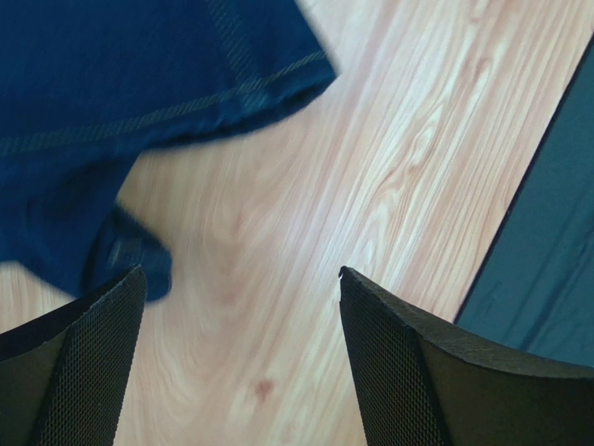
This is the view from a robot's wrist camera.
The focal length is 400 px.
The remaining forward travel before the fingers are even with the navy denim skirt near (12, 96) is 0.113 metres.
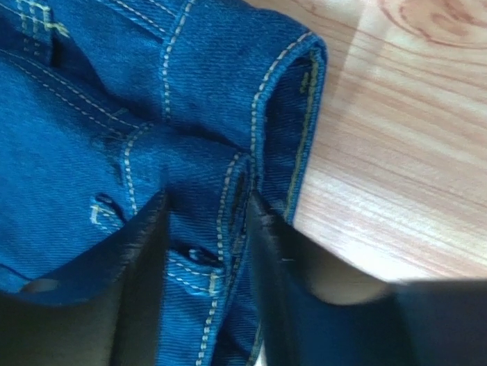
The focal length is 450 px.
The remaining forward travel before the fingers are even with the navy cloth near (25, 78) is 0.045 metres.
